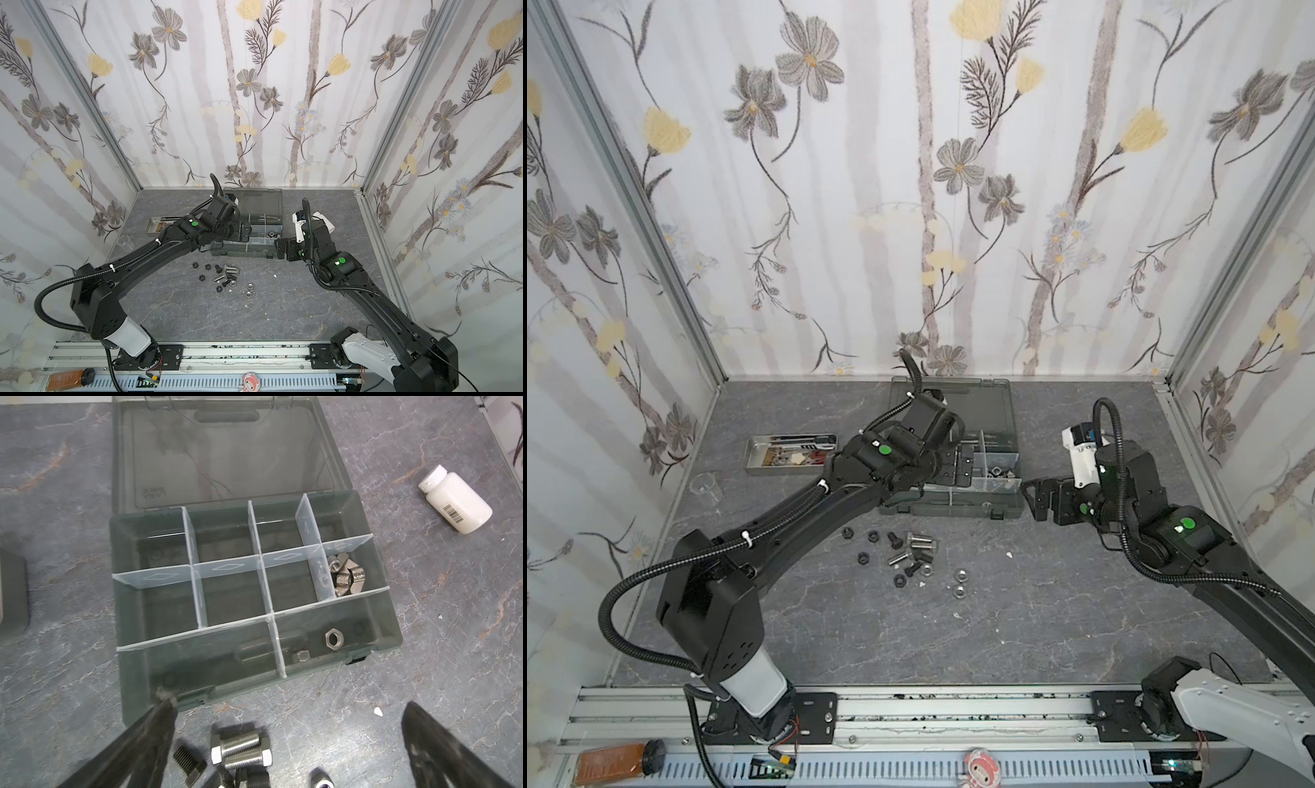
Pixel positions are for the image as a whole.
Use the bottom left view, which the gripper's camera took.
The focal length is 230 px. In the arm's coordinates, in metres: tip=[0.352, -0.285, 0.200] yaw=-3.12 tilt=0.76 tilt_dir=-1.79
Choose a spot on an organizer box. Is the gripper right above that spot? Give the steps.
Organizer box: pixel (391, 616)
Where the gripper would land: (251, 670)
Error right in the picture ≈ 0.163 m
Error up in the picture ≈ 0.058 m
Picture right, in the arm's axes = (cos(yaw), sin(yaw)) = (cos(-3.12), sin(-3.12)) = (-1.000, -0.022)
Picture up, in the arm's axes = (-sin(yaw), cos(yaw)) = (0.022, -1.000)
Move = error right × picture right + error up × picture up = 0.163 × (-1.000, -0.022) + 0.058 × (0.022, -1.000) = (-0.162, -0.062) m
Target = tip + move = (0.352, -0.285) + (-0.162, -0.062) = (0.190, -0.347) m
Distance to move = √((-0.162)² + (-0.062)²) = 0.173 m
Lined up (within 0.02 m)? 0.173 ≥ 0.02, so no
